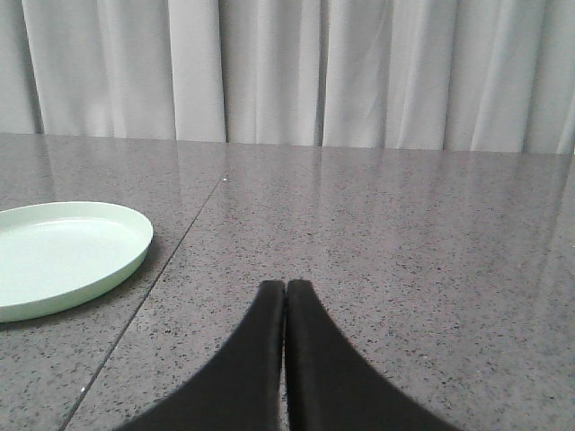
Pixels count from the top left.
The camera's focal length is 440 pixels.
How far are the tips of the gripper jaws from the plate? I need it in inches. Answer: 13in
